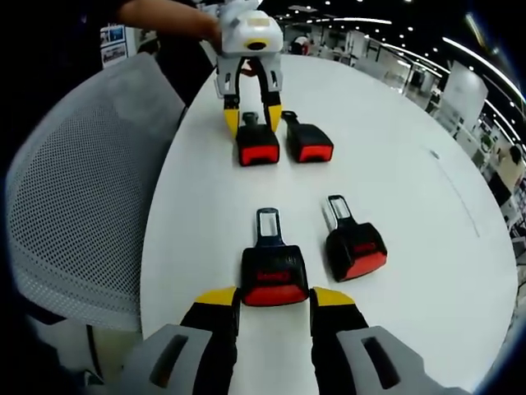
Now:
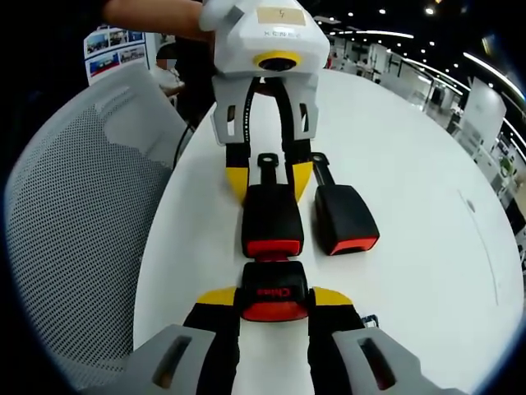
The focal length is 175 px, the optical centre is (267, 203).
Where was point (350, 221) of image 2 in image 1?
[311, 138]
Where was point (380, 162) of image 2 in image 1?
[342, 117]
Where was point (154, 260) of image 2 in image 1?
[167, 181]
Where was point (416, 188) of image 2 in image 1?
[374, 134]
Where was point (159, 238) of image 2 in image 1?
[171, 168]
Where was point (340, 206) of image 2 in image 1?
[303, 131]
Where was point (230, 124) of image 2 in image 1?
[226, 84]
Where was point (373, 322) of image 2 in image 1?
[342, 202]
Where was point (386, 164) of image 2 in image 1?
[347, 118]
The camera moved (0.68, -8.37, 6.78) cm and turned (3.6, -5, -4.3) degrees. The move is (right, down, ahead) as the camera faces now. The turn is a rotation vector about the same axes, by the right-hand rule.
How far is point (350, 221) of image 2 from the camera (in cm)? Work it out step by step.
Same point in image 1: (311, 138)
Lens distortion: too large to triangulate
Estimated depth: about 14.4 cm
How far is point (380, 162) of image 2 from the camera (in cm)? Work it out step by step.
Same point in image 1: (342, 117)
Lens distortion: too large to triangulate
Estimated depth: about 25.4 cm
